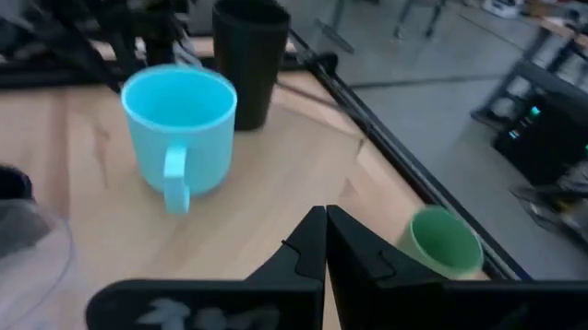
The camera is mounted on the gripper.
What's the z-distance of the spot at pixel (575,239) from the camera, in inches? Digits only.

71.9

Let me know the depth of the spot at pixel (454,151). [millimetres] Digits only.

2214

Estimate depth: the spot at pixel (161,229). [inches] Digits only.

9.9

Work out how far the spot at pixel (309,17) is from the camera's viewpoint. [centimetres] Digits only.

351.6

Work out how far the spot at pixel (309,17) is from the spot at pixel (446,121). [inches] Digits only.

80.1

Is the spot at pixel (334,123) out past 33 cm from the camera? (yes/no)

Yes

